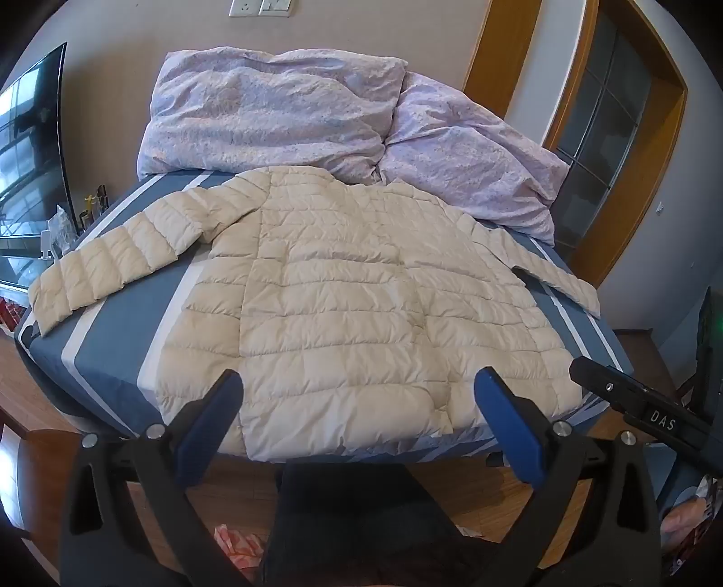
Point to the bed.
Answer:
[113,361]

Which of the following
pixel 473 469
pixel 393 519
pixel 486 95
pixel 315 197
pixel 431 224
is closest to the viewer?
pixel 393 519

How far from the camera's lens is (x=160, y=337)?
24.2 centimetres

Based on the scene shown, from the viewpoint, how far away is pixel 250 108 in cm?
50.3

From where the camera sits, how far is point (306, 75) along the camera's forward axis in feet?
1.584

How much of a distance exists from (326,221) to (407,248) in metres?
0.134

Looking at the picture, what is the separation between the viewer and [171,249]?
1.028ft

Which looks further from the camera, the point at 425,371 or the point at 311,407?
the point at 425,371

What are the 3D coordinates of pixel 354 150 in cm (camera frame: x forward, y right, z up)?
(59.1, -1.4, 34.0)

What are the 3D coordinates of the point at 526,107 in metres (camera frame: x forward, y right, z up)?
(0.619, 0.533, 0.602)

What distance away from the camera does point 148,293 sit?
274mm

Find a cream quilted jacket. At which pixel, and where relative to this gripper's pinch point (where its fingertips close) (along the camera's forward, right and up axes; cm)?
(362, 294), offset (18.9, 0.3, 3.5)

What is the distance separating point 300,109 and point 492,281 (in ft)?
1.782

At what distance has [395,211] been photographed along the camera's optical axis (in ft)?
1.756

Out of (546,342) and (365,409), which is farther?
(546,342)

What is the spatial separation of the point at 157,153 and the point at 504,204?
0.907 meters

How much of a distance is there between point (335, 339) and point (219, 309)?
12.7 cm

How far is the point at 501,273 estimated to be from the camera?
454 mm

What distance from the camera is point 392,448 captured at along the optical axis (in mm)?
235
